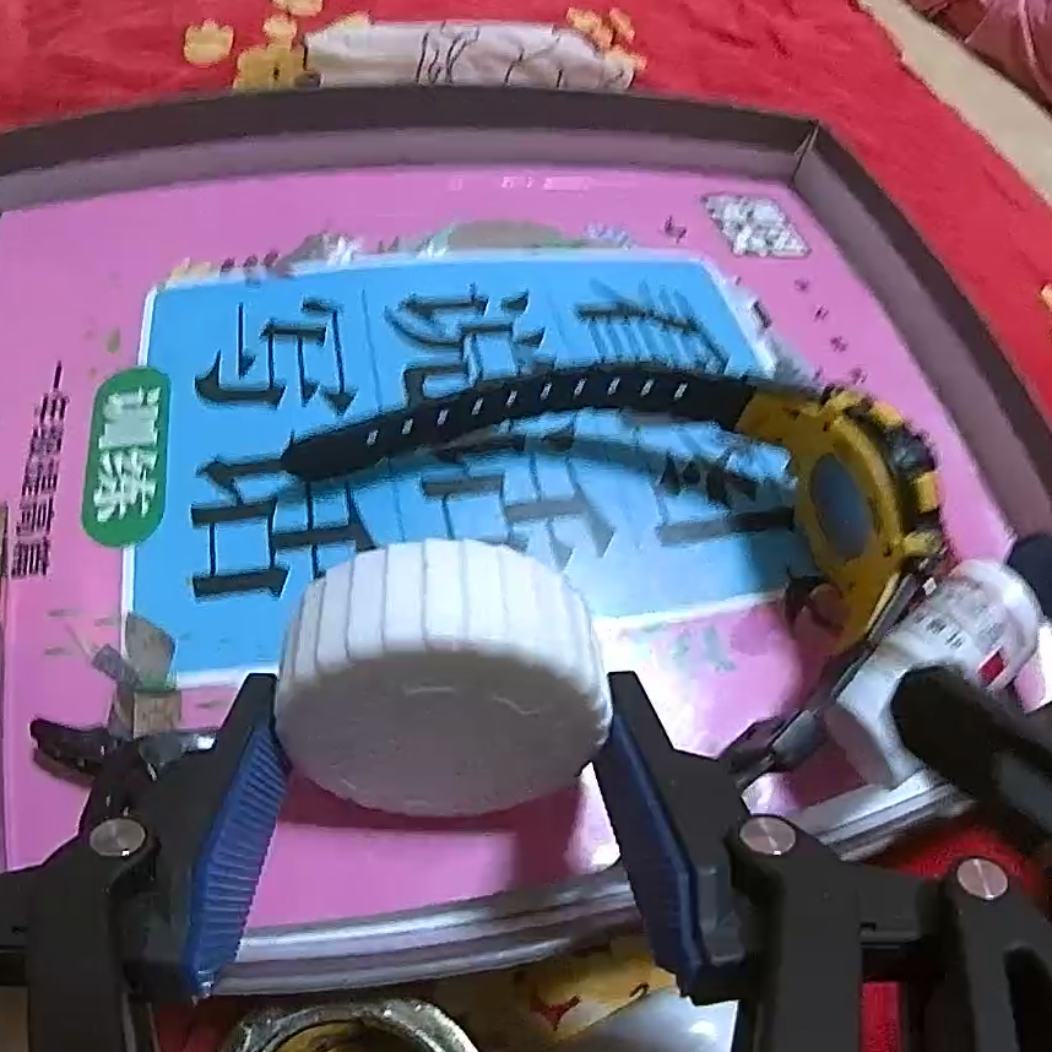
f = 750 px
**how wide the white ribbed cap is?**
0.046 m

